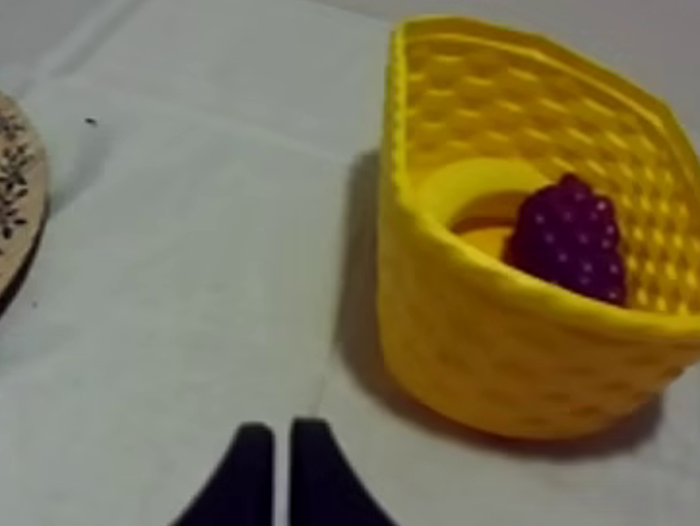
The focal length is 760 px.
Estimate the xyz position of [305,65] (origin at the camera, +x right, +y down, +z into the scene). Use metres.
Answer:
(-0.032, -0.143, 0.532)

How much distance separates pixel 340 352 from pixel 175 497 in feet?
0.358

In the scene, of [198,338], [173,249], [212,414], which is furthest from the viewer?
[173,249]

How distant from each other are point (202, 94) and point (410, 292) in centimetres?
24.6

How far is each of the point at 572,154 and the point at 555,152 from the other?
1.1cm

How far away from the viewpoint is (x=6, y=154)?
14.93 inches

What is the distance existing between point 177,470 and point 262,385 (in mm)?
58

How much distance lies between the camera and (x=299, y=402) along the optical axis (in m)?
0.326

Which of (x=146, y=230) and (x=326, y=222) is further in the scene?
(x=326, y=222)

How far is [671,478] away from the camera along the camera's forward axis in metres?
0.344

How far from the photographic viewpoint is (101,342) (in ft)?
1.052

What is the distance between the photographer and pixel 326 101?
1.646 feet

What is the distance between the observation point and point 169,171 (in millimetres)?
413

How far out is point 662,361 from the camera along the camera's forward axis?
28.3cm

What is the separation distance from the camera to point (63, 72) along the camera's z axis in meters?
0.462

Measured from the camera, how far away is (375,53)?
57.0cm

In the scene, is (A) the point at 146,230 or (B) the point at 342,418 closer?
(B) the point at 342,418

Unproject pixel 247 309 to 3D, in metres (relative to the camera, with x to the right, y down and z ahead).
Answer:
(-0.049, 0.022, 0.356)

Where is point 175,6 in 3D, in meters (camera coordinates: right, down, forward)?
(-0.135, -0.201, 0.556)

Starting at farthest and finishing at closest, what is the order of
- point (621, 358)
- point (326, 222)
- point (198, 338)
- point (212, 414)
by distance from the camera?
1. point (326, 222)
2. point (198, 338)
3. point (212, 414)
4. point (621, 358)

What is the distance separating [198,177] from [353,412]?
16.7cm
